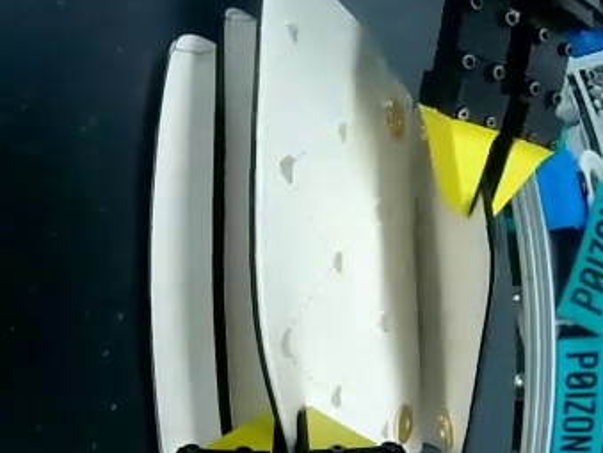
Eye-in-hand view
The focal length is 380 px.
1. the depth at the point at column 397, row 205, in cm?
16.6 cm
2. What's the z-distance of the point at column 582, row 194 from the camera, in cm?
76.6 cm
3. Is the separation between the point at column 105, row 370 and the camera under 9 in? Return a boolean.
true
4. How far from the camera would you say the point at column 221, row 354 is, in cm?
13.6 cm
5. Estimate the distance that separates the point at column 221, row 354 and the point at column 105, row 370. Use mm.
45 mm
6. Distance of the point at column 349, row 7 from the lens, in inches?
11.4 in
